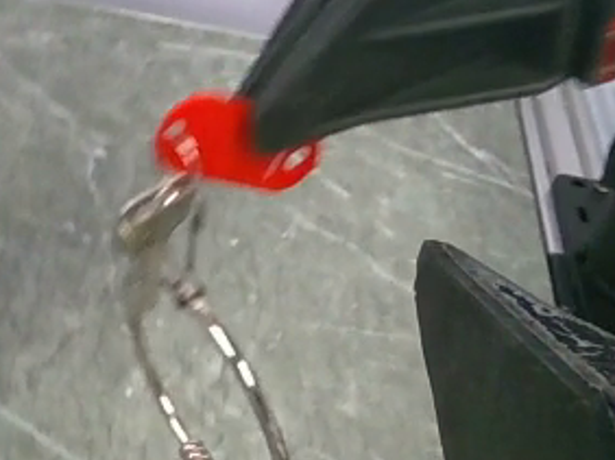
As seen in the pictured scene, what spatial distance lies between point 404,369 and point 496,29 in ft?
1.07

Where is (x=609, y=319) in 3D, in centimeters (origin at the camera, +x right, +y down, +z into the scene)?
(18.6, 5.4, 55.7)

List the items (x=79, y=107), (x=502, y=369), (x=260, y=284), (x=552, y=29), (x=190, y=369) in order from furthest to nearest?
(x=79, y=107), (x=260, y=284), (x=190, y=369), (x=552, y=29), (x=502, y=369)

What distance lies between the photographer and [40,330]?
1.562 ft

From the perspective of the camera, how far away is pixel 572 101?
75.0cm

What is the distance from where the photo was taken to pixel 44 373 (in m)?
0.46

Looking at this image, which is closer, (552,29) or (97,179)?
(552,29)

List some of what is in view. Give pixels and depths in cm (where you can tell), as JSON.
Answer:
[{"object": "red key", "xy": [234, 140], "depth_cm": 20.5}, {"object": "silvery keyring", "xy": [216, 382]}]

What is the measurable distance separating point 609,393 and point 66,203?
1.641 ft

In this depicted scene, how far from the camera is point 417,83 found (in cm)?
21.4

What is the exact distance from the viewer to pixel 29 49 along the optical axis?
669 millimetres

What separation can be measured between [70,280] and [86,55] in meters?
0.25

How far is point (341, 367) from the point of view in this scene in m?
0.50

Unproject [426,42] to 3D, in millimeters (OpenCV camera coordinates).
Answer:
(28, -45, 206)

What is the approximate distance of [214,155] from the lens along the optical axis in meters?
0.20

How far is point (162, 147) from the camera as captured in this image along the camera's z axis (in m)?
0.20

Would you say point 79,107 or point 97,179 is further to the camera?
point 79,107

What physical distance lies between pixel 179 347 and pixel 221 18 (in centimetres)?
41.1
